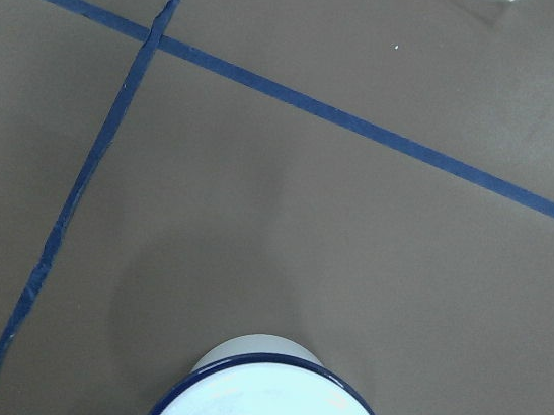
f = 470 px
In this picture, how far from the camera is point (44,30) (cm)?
30.4 cm.

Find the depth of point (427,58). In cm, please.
31.3 cm.

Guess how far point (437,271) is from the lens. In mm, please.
297 mm.

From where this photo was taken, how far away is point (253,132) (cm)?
30.2 cm.

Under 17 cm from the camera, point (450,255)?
No.

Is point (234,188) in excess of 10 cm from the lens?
Yes.

